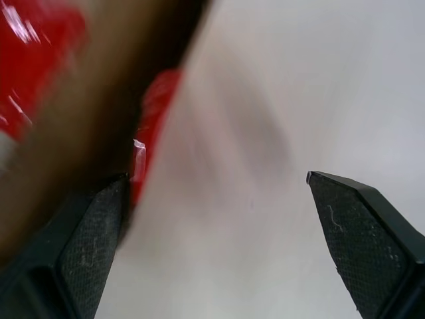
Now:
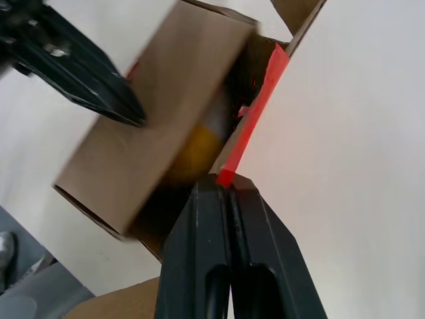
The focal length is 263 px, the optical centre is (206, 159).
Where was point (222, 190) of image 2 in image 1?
on the gripper
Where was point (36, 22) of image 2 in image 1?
out of view
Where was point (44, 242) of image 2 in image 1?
out of view
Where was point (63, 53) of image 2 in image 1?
out of view
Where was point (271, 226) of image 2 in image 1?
on the gripper
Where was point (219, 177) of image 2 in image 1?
on the gripper
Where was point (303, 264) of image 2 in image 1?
on the gripper
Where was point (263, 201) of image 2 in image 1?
on the gripper
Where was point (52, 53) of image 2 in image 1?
out of view
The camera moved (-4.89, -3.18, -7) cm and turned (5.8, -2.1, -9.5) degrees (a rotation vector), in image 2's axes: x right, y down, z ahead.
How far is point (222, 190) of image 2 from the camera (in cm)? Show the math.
Same point in image 1: it moves with the camera, so can't triangulate
Estimated depth ≈ 7.6 cm
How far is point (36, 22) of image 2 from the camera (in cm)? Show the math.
Same point in image 1: out of view, so can't triangulate
Estimated depth ≈ 12.7 cm
